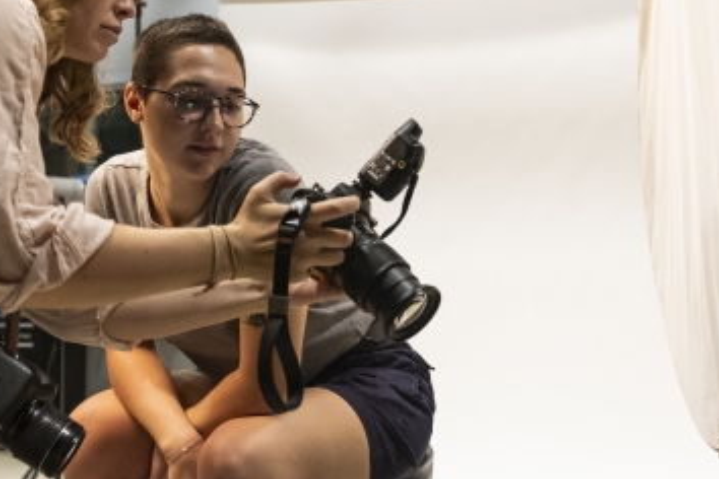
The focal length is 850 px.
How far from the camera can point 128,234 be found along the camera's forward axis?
2.45ft

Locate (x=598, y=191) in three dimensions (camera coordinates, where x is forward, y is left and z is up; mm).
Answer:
(2477, -673, 141)

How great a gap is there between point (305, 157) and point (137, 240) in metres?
1.85

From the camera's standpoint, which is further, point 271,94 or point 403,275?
point 271,94

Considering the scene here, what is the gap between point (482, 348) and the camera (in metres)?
2.47

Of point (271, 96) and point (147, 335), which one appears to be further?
point (271, 96)

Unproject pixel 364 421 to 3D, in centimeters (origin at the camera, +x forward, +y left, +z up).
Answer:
(116, 0, -24)

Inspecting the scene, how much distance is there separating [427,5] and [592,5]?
0.48 m

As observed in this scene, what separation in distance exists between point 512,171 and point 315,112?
61 cm

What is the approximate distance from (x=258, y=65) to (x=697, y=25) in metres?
1.71

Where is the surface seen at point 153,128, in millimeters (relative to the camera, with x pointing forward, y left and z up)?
(1248, 310, 166)

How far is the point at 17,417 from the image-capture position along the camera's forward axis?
1.03 m

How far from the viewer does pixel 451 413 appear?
2453 millimetres

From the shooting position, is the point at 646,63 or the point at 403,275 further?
the point at 646,63

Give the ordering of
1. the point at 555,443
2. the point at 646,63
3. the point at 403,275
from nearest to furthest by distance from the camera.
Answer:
the point at 403,275 < the point at 646,63 < the point at 555,443

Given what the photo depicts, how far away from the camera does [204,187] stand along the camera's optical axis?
1256mm

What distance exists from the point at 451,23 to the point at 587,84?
1.44ft

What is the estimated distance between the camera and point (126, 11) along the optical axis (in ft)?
3.11

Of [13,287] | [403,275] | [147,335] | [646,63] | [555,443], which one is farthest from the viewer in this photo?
[555,443]

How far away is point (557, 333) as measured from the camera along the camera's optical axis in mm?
2446

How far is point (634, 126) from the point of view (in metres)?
2.48

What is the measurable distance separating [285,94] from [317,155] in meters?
0.22

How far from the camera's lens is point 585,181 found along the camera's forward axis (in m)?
2.48
